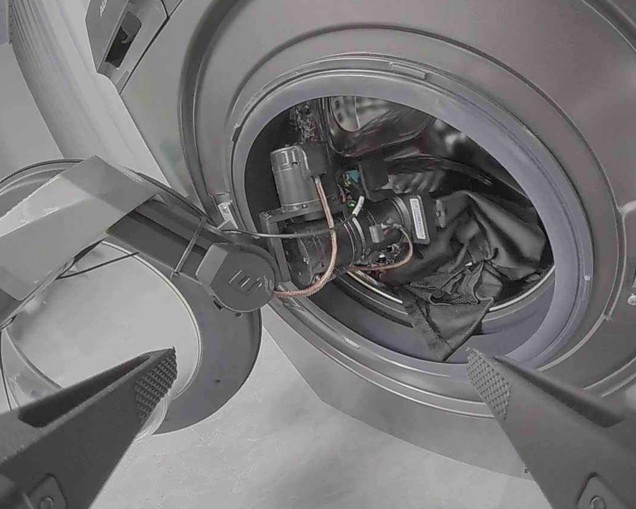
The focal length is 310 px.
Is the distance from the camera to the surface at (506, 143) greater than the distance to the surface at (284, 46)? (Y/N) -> N
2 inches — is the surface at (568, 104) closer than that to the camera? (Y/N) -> N
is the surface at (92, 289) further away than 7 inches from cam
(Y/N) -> Y
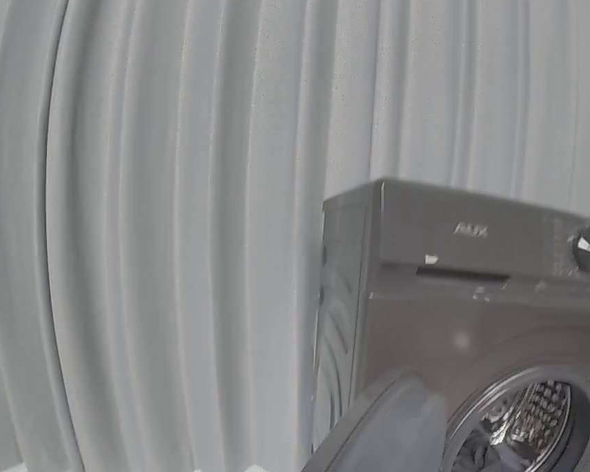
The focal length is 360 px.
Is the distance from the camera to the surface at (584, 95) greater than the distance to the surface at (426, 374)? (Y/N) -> Y
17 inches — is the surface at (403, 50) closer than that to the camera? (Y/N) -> N
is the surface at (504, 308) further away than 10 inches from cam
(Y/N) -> Y
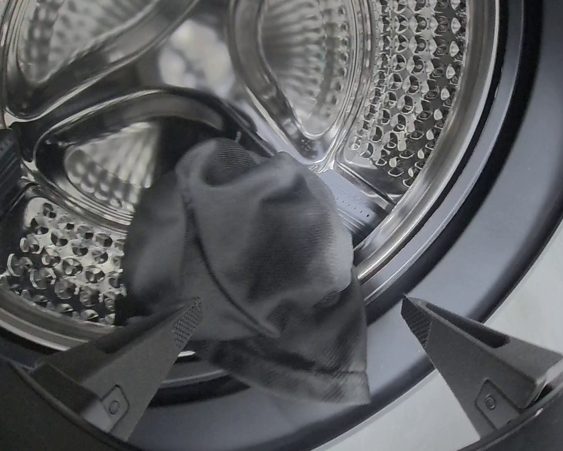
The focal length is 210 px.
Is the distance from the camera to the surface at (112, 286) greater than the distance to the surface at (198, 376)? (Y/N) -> Y
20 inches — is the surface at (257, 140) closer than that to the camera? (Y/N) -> Y
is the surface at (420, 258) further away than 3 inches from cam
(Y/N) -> Y
